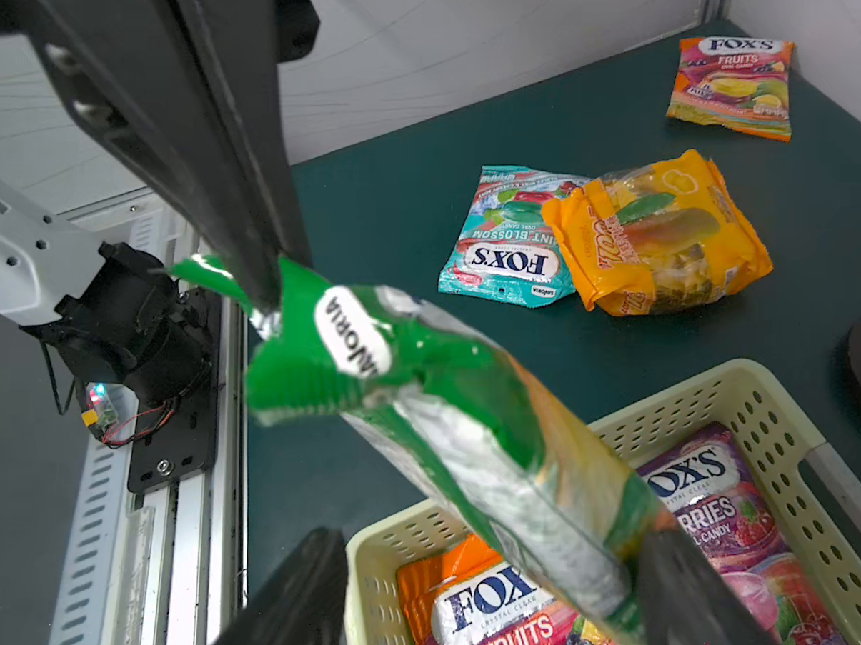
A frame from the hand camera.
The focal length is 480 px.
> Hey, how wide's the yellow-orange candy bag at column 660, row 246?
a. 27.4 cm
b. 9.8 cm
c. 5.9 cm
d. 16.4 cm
d.
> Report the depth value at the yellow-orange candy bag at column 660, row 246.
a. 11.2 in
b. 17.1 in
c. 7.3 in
b.
